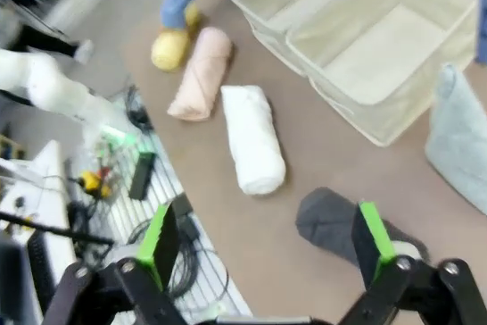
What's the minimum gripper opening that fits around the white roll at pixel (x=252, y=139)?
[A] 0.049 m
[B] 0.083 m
B
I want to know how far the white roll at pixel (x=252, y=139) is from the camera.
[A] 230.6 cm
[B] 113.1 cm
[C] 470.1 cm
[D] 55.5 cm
D
